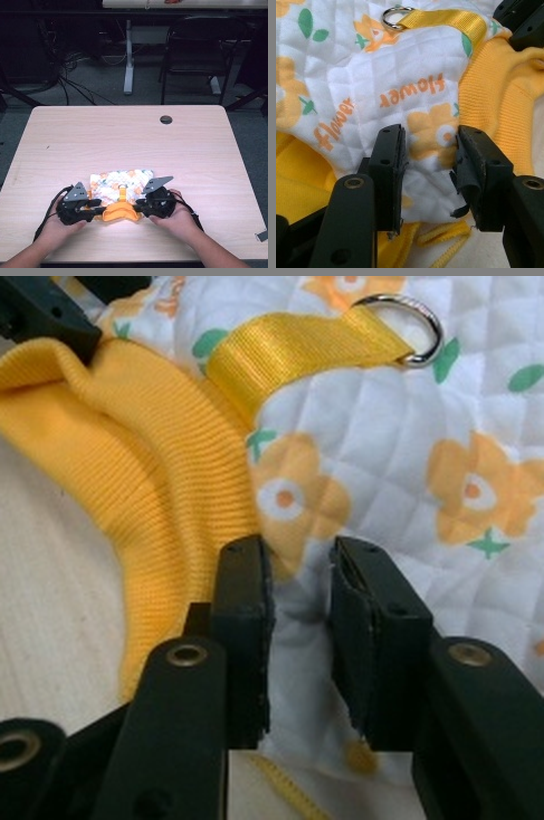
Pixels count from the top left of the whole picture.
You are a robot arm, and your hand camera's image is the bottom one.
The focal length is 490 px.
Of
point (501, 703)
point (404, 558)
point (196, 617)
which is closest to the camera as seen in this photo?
point (501, 703)

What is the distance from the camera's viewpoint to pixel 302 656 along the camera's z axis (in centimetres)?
9.0

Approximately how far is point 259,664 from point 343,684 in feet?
0.06

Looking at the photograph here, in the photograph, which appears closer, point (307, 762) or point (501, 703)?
point (501, 703)

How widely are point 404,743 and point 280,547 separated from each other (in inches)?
1.55

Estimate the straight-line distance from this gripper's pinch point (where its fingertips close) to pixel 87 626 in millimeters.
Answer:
55

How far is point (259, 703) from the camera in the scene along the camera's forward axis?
0.240 feet

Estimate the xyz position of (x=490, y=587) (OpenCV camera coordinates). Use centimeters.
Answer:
(4.0, 0.7, 9.2)

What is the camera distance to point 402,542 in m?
0.10

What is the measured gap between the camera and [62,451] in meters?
0.11

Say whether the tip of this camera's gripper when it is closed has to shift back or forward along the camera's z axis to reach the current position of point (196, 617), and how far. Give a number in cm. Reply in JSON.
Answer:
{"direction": "back", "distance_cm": 3.3}

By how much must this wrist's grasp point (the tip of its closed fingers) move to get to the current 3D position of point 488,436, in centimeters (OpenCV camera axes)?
(4.6, -3.3, 0.5)

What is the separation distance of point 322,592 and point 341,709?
0.070 ft

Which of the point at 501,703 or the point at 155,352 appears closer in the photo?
the point at 501,703

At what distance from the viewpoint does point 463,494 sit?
0.340ft

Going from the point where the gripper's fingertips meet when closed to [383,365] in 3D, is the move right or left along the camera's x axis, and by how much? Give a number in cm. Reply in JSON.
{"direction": "right", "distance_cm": 1.9}

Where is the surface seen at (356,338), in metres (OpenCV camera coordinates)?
(0.019, -0.047, 0.111)

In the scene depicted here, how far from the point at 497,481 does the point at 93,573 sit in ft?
0.34

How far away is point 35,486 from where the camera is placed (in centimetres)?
14.5

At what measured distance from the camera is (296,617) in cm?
9.1

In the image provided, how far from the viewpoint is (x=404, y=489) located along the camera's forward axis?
9.7cm

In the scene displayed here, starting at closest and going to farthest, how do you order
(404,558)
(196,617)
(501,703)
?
(501,703) → (196,617) → (404,558)

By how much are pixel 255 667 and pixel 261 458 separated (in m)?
0.04

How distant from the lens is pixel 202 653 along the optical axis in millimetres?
67

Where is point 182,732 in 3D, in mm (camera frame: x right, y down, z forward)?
(-10, 20, 54)

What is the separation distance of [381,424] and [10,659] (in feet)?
0.35

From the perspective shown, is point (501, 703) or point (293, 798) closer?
point (501, 703)
